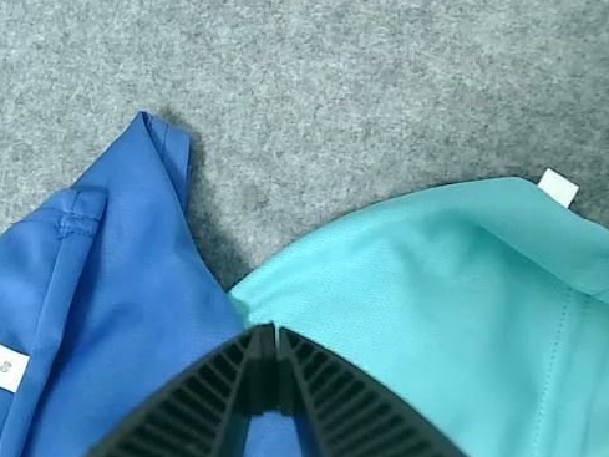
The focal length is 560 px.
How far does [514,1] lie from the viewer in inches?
8.63

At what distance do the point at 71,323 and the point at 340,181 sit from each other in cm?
12.2

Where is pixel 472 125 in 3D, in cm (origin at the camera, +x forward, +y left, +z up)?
(22.4, -6.6, 4.1)

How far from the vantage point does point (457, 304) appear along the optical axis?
20.1cm

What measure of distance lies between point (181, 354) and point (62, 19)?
0.515ft

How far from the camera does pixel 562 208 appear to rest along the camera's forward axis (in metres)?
0.201

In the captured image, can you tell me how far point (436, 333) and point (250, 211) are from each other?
92 mm

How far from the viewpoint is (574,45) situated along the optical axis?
21.6 centimetres

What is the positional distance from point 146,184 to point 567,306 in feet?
0.542

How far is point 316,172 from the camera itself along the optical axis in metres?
0.236

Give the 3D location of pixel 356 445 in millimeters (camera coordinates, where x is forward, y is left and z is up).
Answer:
(92, -9, -35)

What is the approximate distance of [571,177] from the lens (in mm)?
219

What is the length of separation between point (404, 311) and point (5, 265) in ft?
0.523

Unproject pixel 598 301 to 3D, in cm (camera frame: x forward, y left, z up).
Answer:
(19.8, -10.2, -2.6)

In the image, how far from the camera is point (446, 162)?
226mm

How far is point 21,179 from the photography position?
10.22 inches

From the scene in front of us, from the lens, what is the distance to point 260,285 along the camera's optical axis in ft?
0.735

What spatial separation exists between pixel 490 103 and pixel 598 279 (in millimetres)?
77
